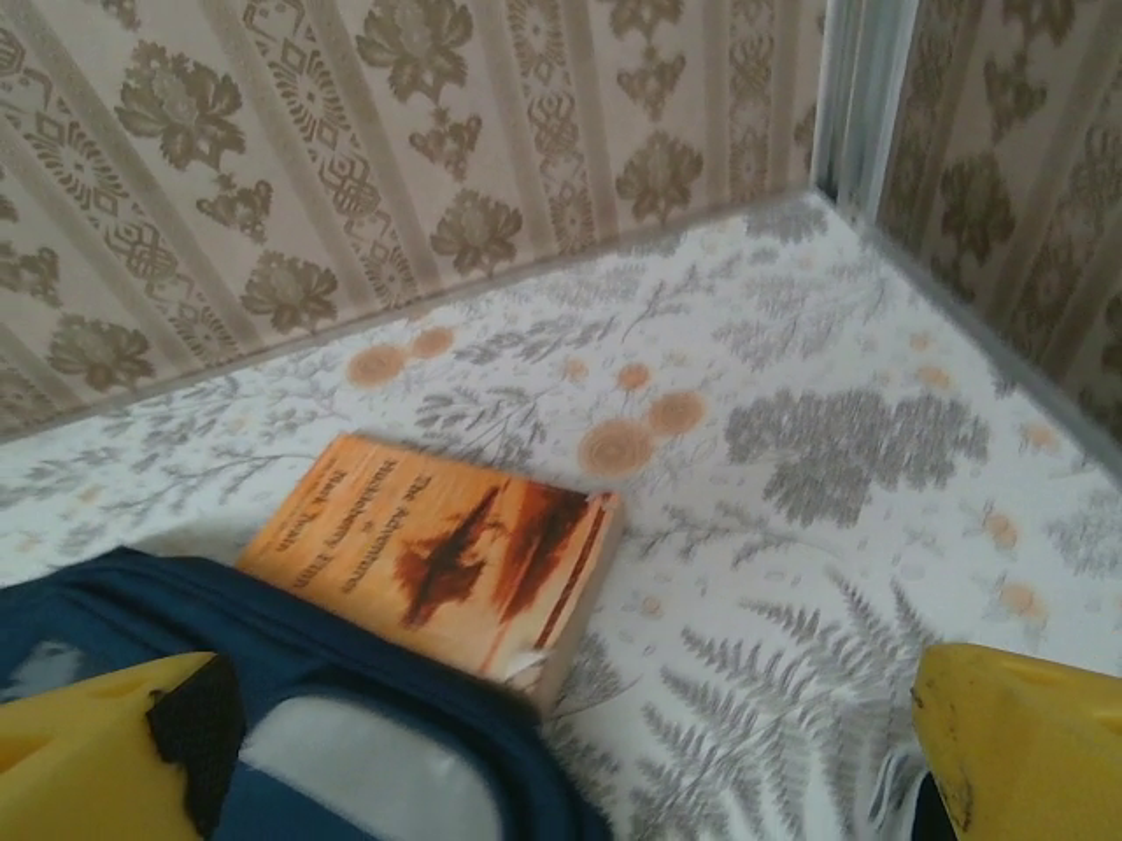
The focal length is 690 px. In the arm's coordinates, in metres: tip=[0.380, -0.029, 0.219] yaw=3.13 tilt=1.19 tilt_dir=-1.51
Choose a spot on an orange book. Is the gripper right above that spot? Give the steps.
Orange book: pixel (439, 544)
Where the gripper would land: below the image
Gap right in the image ≈ -0.096 m
Gap up in the image ≈ 0.144 m
Image right, in the arm's axes = (cos(yaw), sin(yaw)) = (cos(3.13), sin(3.13)) = (-1.000, 0.012)
Image up, in the arm's axes = (-sin(yaw), cos(yaw)) = (-0.012, -1.000)
Move = gap right × image right + gap up × image up = -0.096 × (-1.000, 0.012) + 0.144 × (-0.012, -1.000) = (0.094, -0.145) m
Target = tip + move = (0.380, -0.029) + (0.094, -0.145) = (0.474, -0.174) m
Distance to move = √(0.094² + (-0.145)²) = 0.173 m
Lined up (within 0.02 m)? 0.173 ≥ 0.02, so no
